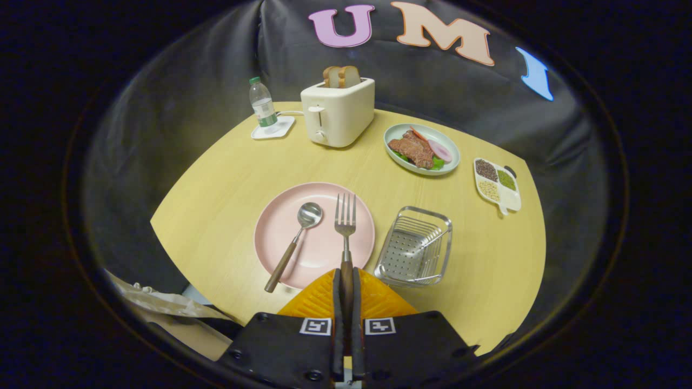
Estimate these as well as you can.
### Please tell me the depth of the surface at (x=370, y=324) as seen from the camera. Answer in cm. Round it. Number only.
6

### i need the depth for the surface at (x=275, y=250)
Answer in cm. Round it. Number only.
27

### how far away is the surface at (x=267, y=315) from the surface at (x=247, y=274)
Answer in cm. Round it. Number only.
25

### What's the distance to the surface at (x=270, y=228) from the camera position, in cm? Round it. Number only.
29

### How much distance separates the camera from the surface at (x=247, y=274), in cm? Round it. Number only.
25

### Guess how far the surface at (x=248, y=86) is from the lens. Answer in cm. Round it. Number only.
62

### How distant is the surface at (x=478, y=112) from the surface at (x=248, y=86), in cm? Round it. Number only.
109

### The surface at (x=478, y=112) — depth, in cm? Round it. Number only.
45

